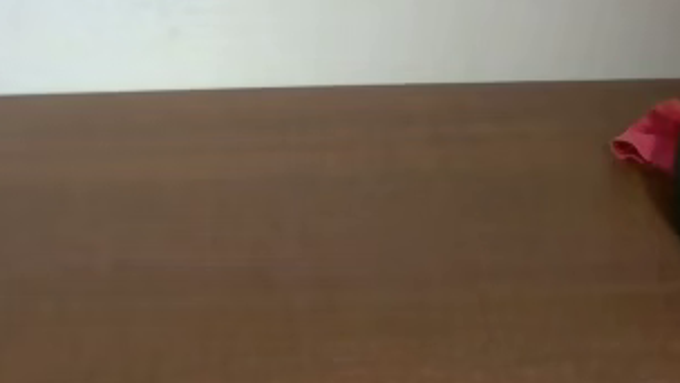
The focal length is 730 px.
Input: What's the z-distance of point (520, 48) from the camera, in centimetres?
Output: 62
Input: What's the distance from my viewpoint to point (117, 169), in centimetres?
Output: 50
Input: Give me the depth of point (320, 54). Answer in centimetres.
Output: 61
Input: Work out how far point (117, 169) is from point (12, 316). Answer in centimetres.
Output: 15
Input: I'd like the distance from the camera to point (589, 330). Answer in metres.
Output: 0.36
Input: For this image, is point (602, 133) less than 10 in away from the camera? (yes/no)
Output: No
